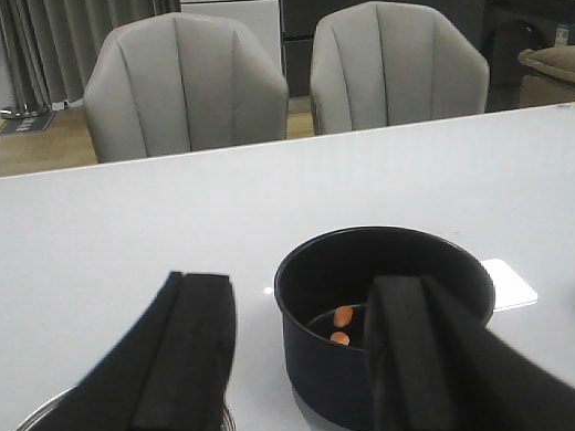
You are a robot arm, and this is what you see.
The spot at (434,118) closer than the spot at (132,163)? Return a boolean. Answer: False
Depth reading at the spot at (290,172)? Measure in millimeters. Answer: 838
Based on this photo, what's the distance between the spot at (290,172) and the spot at (135,95)? Measure in millimeters. Answer: 631
What's the 3D distance the spot at (74,210) to the spot at (346,113)? Measure in millimeters. Answer: 795
Is it the case that the spot at (166,411) is closer to the camera than the spot at (346,113)? Return a boolean. Answer: True
Say how far the spot at (434,118) is from the spot at (132,163). Measure in millimeters. Answer: 846
How far does the spot at (135,95) lie from the point of view of this shot? Measure in millimeters. Answer: 1299
